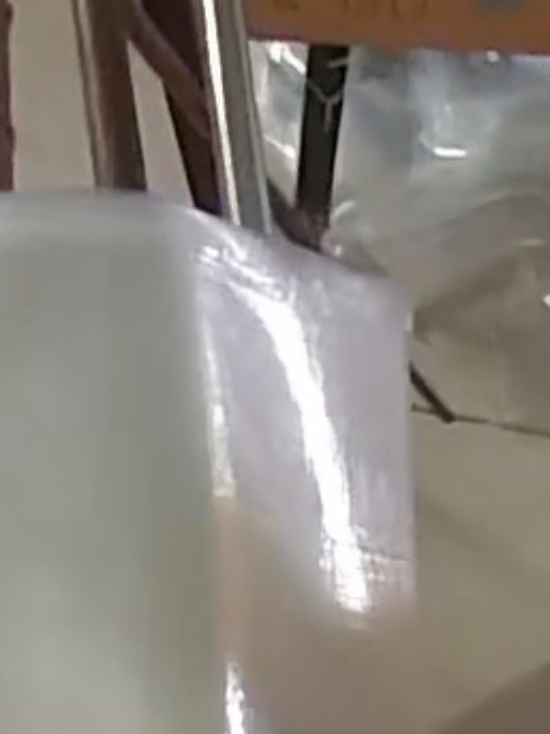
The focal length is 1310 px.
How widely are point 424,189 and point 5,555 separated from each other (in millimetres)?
1101

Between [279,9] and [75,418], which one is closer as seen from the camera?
[75,418]

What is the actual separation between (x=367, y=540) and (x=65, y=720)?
13.2cm

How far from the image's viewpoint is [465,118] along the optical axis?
1.505 meters

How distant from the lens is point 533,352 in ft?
4.505

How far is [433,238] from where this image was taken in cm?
140.2

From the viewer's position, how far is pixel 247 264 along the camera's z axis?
0.448m

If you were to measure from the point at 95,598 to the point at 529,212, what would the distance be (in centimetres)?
112.8

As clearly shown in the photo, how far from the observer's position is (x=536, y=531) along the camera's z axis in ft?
4.194

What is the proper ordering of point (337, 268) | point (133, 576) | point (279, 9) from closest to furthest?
point (133, 576), point (337, 268), point (279, 9)

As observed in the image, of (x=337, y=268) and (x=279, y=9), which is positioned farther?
(x=279, y=9)

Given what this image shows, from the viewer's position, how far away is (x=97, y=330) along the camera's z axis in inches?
15.76

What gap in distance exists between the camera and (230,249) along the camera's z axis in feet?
1.461

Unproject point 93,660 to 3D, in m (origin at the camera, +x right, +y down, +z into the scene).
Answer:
(-0.051, 0.082, 0.360)

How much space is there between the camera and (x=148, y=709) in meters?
0.355

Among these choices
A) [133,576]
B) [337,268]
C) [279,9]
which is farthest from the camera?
[279,9]

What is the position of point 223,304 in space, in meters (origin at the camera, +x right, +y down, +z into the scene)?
(-0.017, -0.020, 0.434)

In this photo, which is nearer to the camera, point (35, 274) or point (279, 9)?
point (35, 274)

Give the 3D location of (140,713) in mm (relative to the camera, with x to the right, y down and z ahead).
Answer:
(-37, 96, 354)

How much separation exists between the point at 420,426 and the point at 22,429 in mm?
940

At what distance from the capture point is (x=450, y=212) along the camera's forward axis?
1.409m

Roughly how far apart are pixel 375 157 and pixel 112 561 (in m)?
1.101

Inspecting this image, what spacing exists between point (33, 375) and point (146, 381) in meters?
0.034
